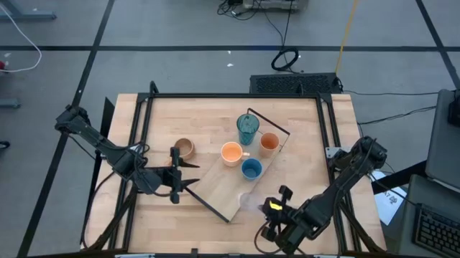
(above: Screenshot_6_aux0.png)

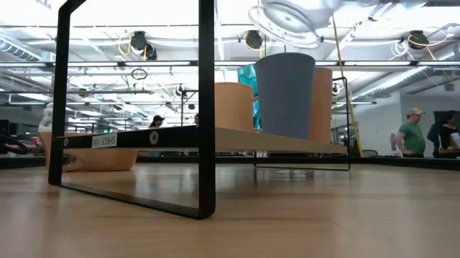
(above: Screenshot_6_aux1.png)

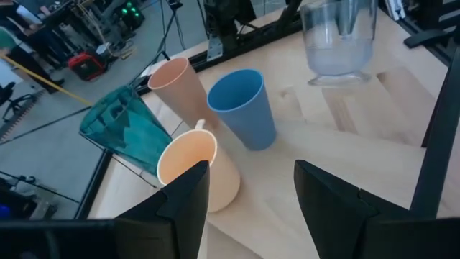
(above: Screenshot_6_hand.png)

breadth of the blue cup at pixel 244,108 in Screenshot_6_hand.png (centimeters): 6.8
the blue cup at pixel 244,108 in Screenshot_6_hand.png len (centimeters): 11.8
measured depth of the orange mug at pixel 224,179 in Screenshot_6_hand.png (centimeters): 28.5
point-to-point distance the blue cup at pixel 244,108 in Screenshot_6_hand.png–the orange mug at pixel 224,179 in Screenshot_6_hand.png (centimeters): 9.1
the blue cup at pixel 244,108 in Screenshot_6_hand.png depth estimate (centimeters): 27.9
